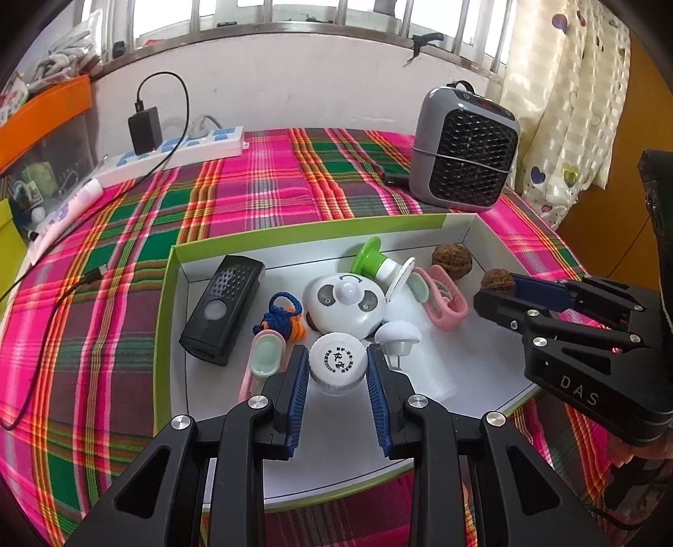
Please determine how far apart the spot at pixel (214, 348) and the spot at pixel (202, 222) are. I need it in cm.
14.0 cm.
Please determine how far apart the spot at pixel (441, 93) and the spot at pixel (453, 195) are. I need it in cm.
10.6 cm.
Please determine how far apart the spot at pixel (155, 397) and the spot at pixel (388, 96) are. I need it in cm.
60.3 cm.
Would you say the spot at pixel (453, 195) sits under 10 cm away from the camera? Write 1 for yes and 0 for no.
0
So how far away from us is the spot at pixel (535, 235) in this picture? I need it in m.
0.270 m.
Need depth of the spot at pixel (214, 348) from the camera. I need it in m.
0.115 m.
